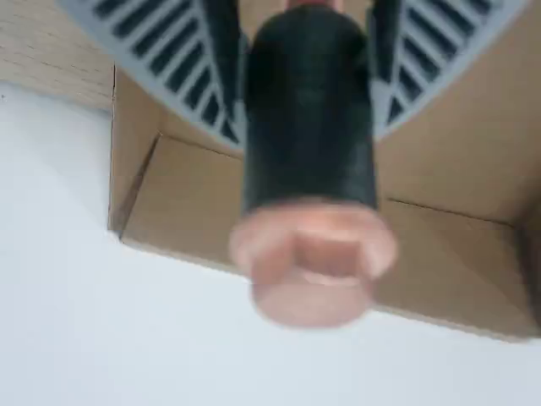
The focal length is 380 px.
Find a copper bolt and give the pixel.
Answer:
(313, 262)

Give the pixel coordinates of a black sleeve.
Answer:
(309,128)

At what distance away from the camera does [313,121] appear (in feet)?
0.334

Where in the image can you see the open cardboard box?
(456, 270)
